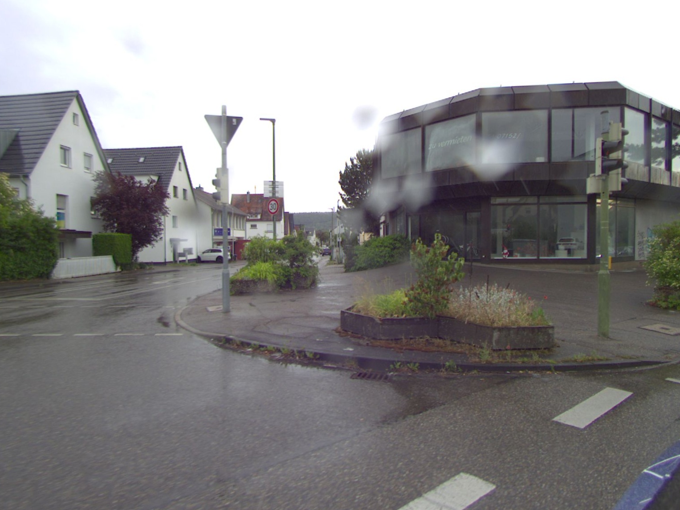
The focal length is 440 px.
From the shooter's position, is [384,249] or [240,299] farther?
[384,249]

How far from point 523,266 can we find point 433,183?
5.13 meters

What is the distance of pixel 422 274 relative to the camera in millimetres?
7037

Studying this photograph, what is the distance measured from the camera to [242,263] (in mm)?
13195

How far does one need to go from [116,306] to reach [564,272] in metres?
16.2

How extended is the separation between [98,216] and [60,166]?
4794 millimetres

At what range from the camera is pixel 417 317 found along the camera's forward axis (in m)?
6.76

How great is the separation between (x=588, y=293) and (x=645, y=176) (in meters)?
10.3

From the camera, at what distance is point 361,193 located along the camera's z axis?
1270 inches

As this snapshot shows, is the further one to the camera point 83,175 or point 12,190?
point 83,175

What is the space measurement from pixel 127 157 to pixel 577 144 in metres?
38.5

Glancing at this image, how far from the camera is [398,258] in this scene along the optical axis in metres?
22.2

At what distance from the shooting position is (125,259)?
89.3ft

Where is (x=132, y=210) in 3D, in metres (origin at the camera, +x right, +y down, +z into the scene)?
(-13.43, -2.78, 27.57)

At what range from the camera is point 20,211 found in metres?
20.0

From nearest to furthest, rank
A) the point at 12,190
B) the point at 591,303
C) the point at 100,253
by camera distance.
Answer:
the point at 591,303 < the point at 12,190 < the point at 100,253

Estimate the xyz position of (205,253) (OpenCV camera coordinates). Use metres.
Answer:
(-15.35, -0.19, 49.09)

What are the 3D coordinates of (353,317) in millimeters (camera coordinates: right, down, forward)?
(205, 962, 7130)

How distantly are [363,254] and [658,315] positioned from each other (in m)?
13.9

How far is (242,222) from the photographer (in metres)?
67.5

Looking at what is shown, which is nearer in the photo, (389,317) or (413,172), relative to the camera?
(389,317)

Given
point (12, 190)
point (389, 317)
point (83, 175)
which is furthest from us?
point (83, 175)

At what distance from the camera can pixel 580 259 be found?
19885 mm
